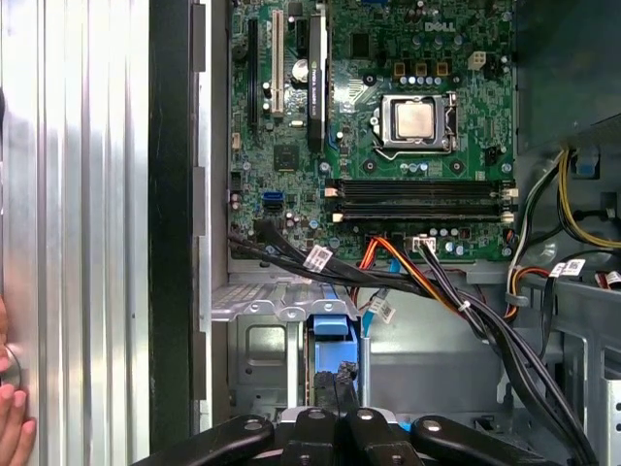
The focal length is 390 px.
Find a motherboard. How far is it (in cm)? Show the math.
Position in the image: (372, 106)
Edges: (231, 131), (513, 131)
Size in pixels = 513 - 231 = 282 px
Actual size ≈ 24.5 cm
Depth = focal length * actual size / size in pixels = 390 * 24.5 / 282 = 33.9 cm
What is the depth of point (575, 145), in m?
0.301
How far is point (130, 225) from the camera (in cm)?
34.6
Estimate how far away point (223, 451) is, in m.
0.095
